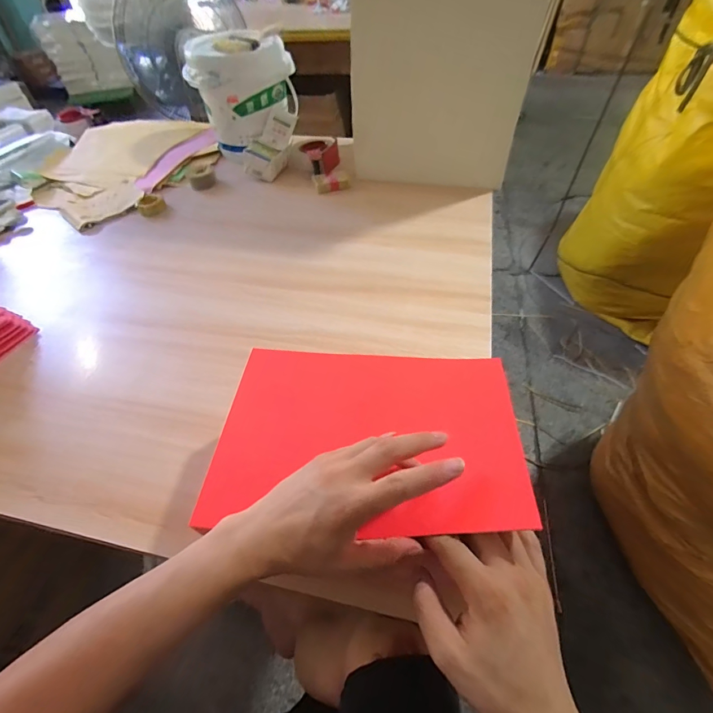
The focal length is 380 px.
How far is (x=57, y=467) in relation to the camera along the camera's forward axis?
0.530m

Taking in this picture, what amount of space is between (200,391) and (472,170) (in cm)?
80.7

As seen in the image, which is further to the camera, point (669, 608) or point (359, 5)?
point (669, 608)

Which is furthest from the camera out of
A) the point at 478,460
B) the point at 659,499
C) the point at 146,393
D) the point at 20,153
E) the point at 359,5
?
the point at 20,153

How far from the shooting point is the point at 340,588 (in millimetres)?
404

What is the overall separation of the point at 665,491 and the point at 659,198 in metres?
1.005

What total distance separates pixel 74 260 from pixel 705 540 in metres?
1.493

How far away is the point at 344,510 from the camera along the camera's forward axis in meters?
0.281

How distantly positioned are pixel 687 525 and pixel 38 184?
1.827m

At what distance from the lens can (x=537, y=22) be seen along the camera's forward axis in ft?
2.354

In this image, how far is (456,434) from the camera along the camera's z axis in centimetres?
38.2

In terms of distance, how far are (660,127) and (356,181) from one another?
108.4 centimetres

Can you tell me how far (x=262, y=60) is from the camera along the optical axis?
97.2cm

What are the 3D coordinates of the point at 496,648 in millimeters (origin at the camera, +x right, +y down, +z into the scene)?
(91, 189, 247)

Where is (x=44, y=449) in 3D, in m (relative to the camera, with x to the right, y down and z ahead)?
(-0.450, 0.134, 0.551)

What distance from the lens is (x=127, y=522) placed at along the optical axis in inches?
18.24

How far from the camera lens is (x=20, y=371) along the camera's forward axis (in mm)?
638

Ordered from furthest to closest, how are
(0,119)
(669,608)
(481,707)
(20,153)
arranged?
(0,119)
(20,153)
(669,608)
(481,707)

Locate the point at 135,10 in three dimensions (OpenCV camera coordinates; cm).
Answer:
(-69.3, -108.6, 119.9)

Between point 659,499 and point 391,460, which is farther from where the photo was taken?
point 659,499

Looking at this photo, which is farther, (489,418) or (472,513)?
(489,418)

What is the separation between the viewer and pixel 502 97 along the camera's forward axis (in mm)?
817

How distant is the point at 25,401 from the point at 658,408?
4.140ft
